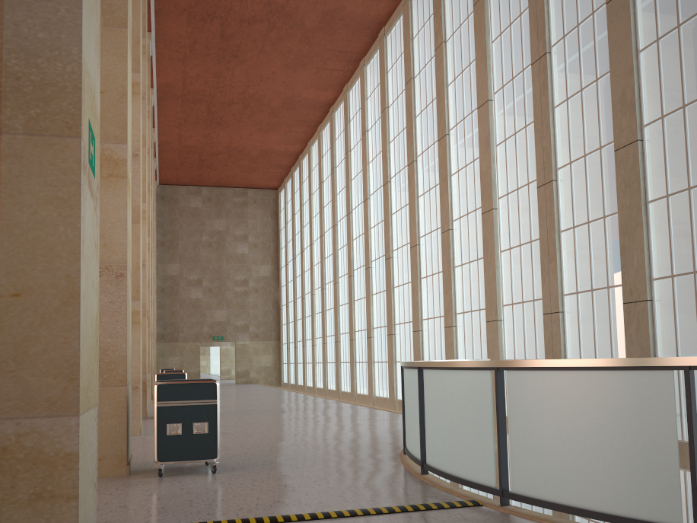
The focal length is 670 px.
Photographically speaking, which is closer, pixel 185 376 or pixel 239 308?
pixel 185 376

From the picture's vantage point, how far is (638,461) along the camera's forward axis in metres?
6.46

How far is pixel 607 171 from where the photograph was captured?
52.9 ft

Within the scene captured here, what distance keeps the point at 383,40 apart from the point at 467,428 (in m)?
26.8

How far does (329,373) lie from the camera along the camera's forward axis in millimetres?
42267

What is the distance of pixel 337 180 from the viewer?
40930 mm

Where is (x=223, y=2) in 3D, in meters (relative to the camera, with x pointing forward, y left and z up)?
(29.85, 5.41, 11.13)

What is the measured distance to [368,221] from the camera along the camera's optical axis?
34.1 metres

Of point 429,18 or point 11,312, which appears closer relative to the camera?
point 11,312

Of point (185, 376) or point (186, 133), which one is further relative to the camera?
point (186, 133)

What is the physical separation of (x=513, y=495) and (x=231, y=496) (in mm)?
3761

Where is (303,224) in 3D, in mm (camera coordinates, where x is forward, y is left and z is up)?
(50289, 3310, 2689)

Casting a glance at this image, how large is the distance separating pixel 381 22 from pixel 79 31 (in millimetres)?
28498

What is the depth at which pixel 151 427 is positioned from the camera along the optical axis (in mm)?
19325

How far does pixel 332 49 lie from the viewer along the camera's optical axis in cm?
3444

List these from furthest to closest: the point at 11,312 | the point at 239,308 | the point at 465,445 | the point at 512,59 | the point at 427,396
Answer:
the point at 239,308
the point at 512,59
the point at 427,396
the point at 465,445
the point at 11,312

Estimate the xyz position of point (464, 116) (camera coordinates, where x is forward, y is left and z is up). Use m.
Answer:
(23.82, -4.03, 5.00)

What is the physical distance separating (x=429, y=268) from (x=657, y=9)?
44.5 feet

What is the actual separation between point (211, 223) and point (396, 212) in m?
32.2

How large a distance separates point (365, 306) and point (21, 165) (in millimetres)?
30217

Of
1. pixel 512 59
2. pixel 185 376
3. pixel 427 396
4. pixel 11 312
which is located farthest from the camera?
pixel 185 376

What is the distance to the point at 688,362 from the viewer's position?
6.14m

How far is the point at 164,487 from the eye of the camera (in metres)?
9.73
